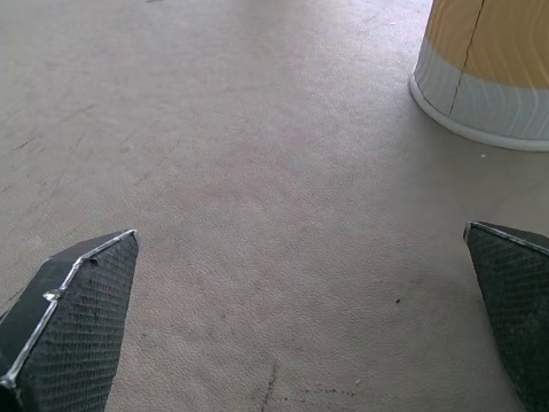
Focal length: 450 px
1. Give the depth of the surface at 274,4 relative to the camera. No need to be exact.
roughly 21 cm
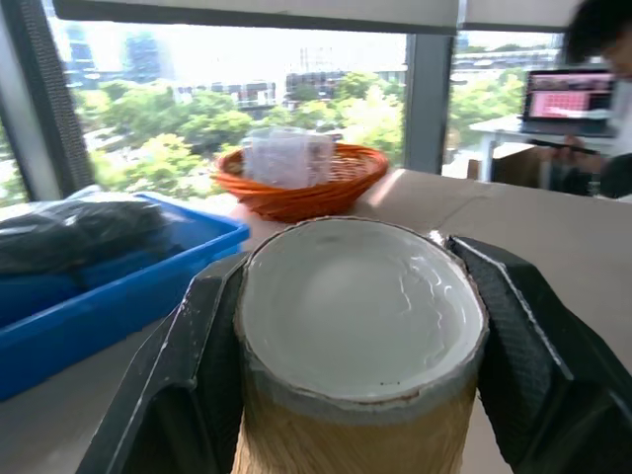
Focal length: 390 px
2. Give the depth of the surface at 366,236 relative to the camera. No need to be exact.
roughly 9 cm
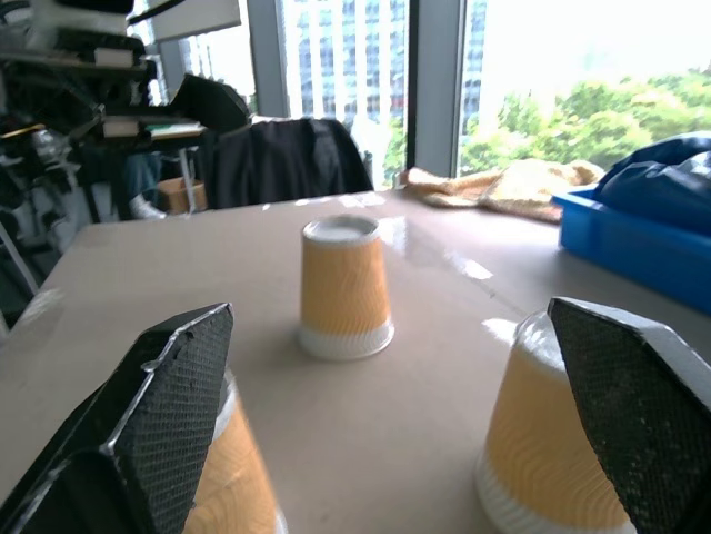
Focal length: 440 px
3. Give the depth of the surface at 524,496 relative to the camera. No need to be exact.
roughly 18 cm
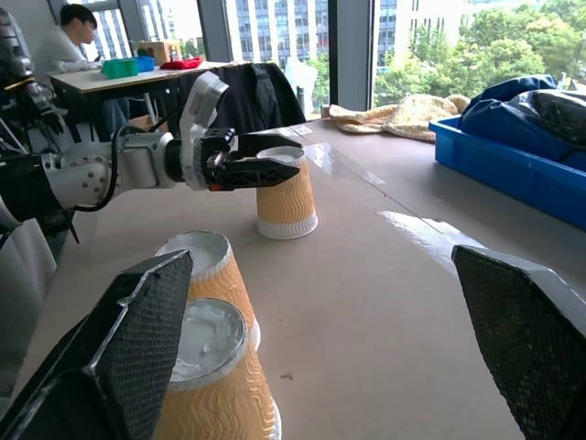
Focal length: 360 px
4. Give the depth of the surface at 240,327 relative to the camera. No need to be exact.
roughly 18 cm
